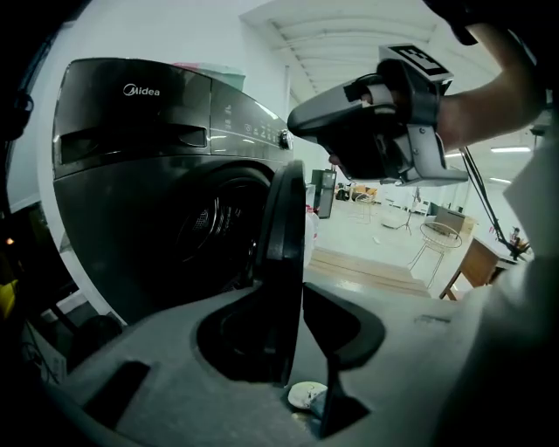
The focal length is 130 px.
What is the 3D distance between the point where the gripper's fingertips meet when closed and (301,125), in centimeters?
15.4

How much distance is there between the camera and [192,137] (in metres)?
0.144

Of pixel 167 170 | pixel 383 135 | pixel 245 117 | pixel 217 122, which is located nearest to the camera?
pixel 383 135

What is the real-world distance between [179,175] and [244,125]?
0.523 ft

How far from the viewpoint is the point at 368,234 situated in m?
2.206

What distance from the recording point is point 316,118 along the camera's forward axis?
0.351ft

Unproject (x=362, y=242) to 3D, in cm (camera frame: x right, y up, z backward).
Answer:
(129.6, -34.4, -195.8)

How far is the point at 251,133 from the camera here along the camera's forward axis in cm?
24.0

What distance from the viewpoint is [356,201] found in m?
4.297

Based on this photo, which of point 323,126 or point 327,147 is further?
point 327,147

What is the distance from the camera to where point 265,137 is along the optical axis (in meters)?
0.288

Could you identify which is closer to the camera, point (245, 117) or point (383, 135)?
point (383, 135)

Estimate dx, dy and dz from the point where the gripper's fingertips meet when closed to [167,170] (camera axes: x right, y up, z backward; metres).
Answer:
(-0.153, 0.117, -0.018)

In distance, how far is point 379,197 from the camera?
404.9cm

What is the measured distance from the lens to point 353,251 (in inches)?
67.43

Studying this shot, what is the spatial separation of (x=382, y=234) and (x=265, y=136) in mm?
2803

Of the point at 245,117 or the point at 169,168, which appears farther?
the point at 245,117

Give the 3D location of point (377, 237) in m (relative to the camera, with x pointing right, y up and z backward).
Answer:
(1.751, -0.291, -2.123)

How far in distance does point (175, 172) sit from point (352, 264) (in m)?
1.709

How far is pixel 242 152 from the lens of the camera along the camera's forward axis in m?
0.234

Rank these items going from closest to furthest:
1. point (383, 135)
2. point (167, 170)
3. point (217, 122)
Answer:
point (383, 135)
point (167, 170)
point (217, 122)

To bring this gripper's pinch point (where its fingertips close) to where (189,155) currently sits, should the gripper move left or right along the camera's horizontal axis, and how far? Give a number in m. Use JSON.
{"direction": "left", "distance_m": 0.137}

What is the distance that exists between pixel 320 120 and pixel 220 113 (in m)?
0.169

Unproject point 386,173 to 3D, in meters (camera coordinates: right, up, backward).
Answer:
(0.117, 0.055, -0.122)

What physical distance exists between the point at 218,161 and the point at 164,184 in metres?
0.093

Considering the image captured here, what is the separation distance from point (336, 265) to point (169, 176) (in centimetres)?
158.8
